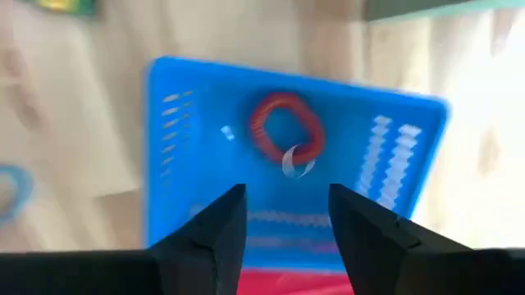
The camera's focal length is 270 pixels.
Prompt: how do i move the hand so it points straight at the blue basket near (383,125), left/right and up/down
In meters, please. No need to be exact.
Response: right 0.07, up 0.01

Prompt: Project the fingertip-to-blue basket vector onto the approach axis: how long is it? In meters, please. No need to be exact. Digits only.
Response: 0.08

